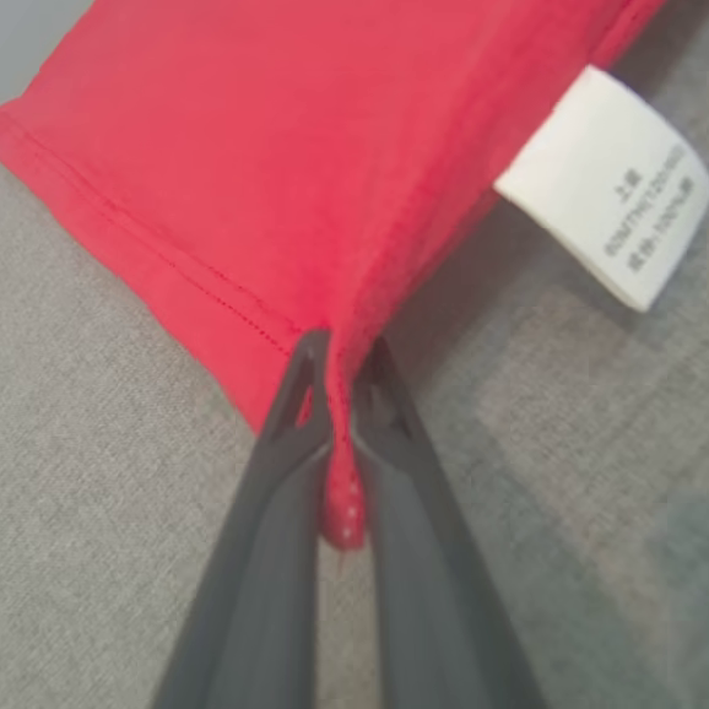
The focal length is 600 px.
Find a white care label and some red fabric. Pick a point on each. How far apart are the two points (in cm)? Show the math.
White care label: pixel (606, 177), depth ~ 9.3 cm
Red fabric: pixel (307, 76), depth ~ 16.4 cm
Difference in the image plane ~ 6.7 cm
Depth difference = 16.4 - 9.3 = 7.1 cm
Straight-line distance = sqrt(difference in the image plane**2 + depth difference**2) = sqrt(6.7**2 + 7.1**2) = 9.8 cm
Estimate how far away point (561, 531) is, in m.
0.106
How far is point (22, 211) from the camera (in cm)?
23.6
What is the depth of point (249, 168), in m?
0.159
